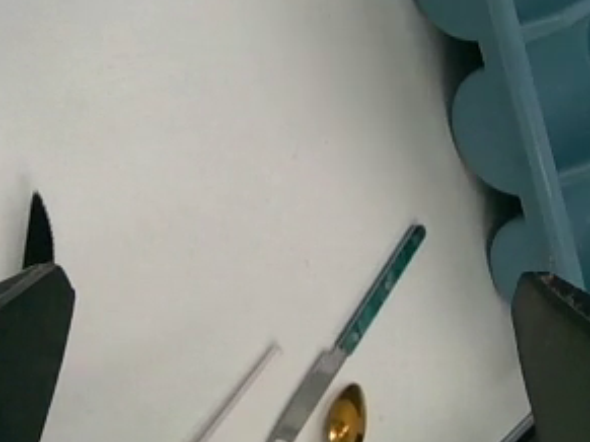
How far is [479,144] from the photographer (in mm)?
583

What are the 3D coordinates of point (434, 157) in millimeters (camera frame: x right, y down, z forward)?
(106, -48, 594)

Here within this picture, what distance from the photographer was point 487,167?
58.6cm

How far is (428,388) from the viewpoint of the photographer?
590mm

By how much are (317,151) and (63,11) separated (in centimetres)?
18.5

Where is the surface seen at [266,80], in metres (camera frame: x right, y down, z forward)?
(-0.017, -0.086, 0.484)

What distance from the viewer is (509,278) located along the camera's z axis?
2.043ft

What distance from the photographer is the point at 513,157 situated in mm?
560

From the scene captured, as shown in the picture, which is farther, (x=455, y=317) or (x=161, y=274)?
(x=455, y=317)

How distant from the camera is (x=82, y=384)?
1.322 ft

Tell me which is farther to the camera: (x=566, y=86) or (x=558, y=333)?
(x=566, y=86)

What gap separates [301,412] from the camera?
19.67 inches

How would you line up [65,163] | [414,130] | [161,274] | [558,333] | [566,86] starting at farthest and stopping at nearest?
[566,86]
[414,130]
[161,274]
[65,163]
[558,333]

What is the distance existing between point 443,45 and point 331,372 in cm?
26.3

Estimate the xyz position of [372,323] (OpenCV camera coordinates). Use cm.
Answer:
(5.3, 7.0, 54.7)

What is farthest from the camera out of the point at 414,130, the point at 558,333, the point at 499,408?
the point at 499,408

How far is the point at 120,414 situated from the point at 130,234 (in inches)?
3.69

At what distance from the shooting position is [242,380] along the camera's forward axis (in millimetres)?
472

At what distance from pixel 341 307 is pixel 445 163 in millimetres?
152

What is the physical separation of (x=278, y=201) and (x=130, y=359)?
13.3 cm

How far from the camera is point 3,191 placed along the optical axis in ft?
1.230

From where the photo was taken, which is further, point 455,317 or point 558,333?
point 455,317

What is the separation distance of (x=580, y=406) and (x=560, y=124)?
615mm
